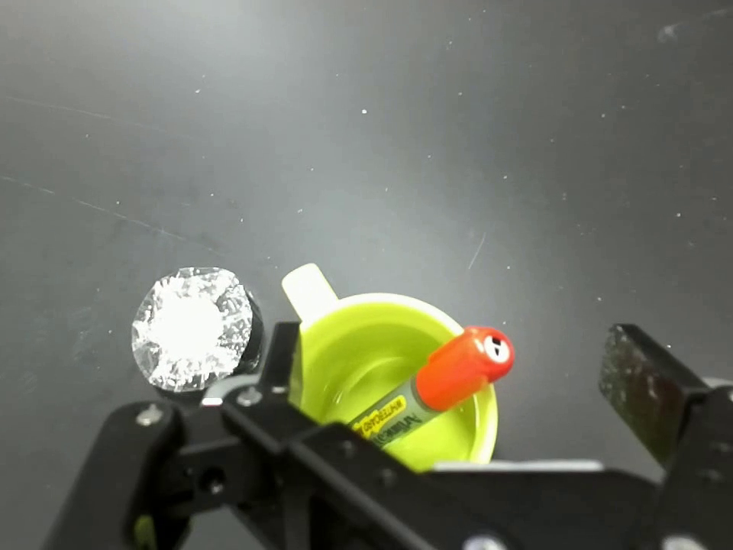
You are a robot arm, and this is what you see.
Q1. Is pixel <389, 464> more than 5 cm from where the picture was taken? Write 1 for yes and 0 for no.
A1. 1

Q2. How far into the scene is the marker located at <434, 383>, counting from the camera? Reply in plain English.
A2. 19.5 cm or so.

Q3. Which is closer to where the photo was taken from, pixel <580, 467> or pixel <49, 277>? Reply in plain English.
A3. Going with pixel <580, 467>.

Q4. Give me the depth of pixel <414, 85>. Reply in plain English.
A4. The camera is 36.6 cm from pixel <414, 85>.

Q5. Could you tell me how far apart pixel <308, 401> and the marker located at <434, 383> really are? Reply in plain English.
A5. Best guess: 7.2 cm.

